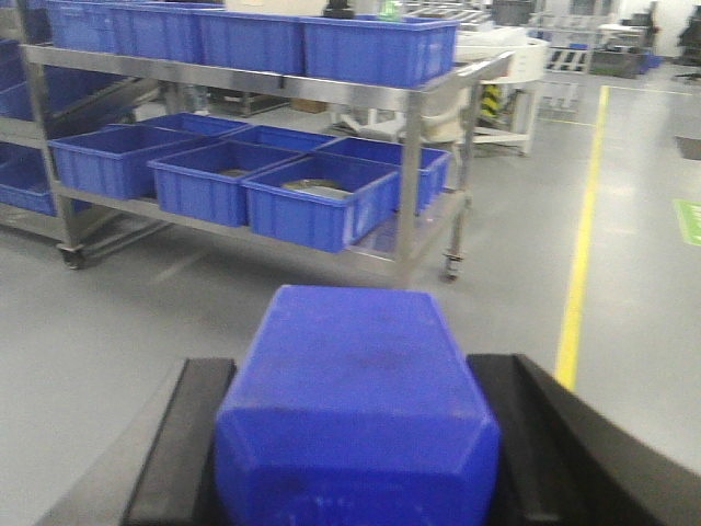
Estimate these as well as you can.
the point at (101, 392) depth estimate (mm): 1617
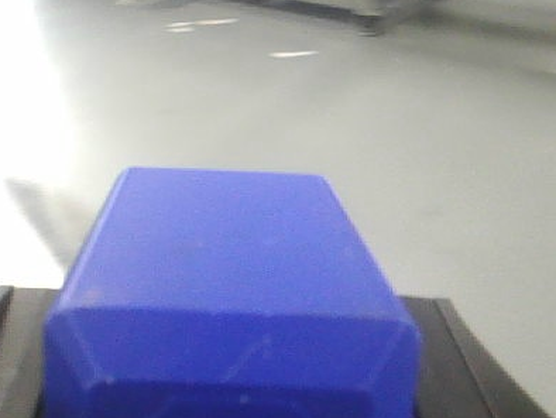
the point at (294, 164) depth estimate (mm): 2112
